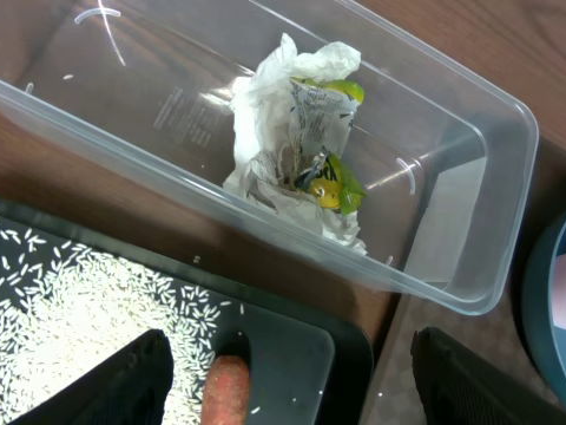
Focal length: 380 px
From this vantage point, how far off is the point at (x=251, y=333)?
A. 45 cm
B. 26 cm
C. 14 cm
Answer: B.
Please tell me the depth of the point at (x=123, y=286) as seen from the camera.
A. 24 cm
B. 48 cm
Answer: A.
Depth of the point at (x=48, y=322) from the viewer?
A. 23 cm
B. 13 cm
Answer: A.
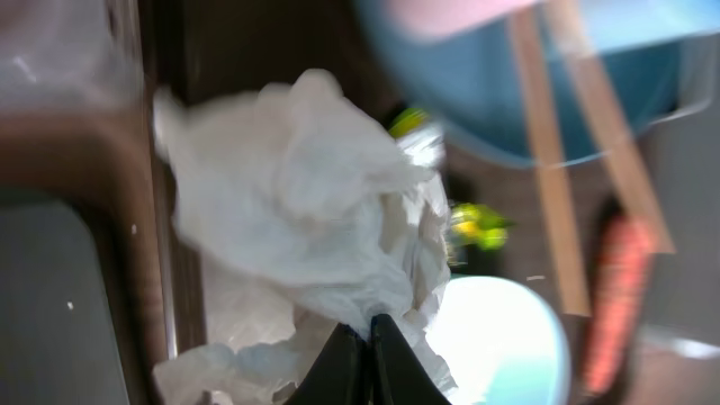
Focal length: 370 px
From this vantage point, how far off is the point at (x=159, y=309)?
A. 18 cm
B. 10 cm
C. 31 cm
D. 54 cm
Answer: A.
Please tell me the depth of the point at (x=15, y=308) as seen from the camera.
A. 16 cm
B. 33 cm
Answer: A.
Depth of the point at (x=682, y=106) from the viewer?
A. 11 cm
B. 8 cm
C. 16 cm
D. 23 cm
Answer: D.
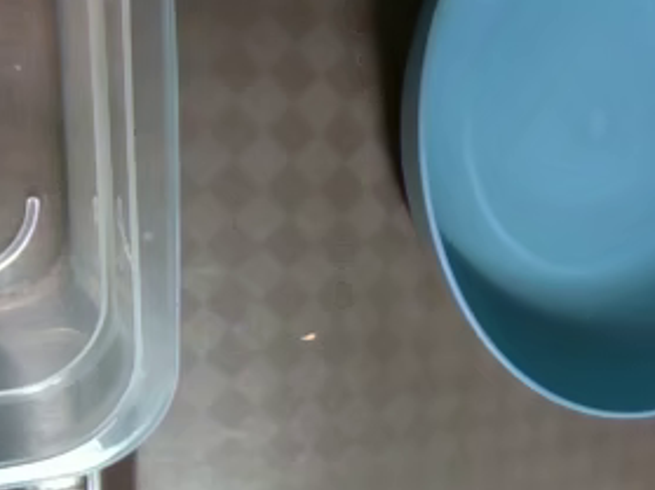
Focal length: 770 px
From this vantage point, how far off is the point at (x=606, y=261)?
A. 55 cm
B. 29 cm
Answer: B.
Please tell me the depth of the point at (x=470, y=69) as seen from the camera.
A. 48 cm
B. 26 cm
Answer: B.
Depth of the point at (x=151, y=338) from the viewer?
A. 21 cm
B. 14 cm
Answer: B.
